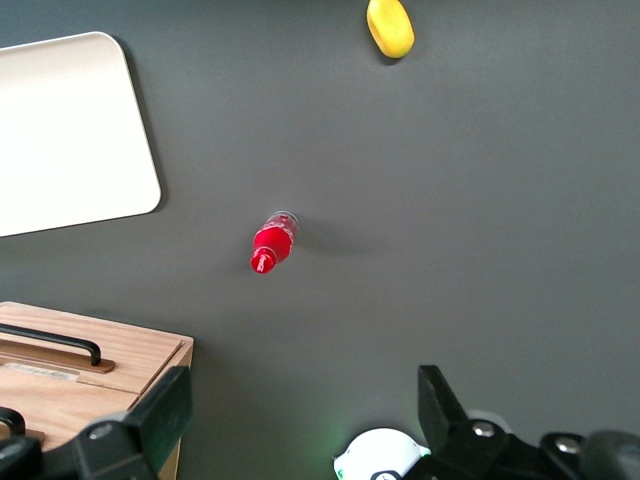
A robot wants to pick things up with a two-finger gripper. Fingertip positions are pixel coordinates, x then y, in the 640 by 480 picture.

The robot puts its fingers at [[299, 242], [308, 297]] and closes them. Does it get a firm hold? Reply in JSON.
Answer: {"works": false, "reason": "misses"}

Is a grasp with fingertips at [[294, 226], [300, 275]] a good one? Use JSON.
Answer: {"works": false, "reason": "misses"}

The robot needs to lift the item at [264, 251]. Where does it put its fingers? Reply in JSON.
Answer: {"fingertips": [[261, 226], [280, 280]]}

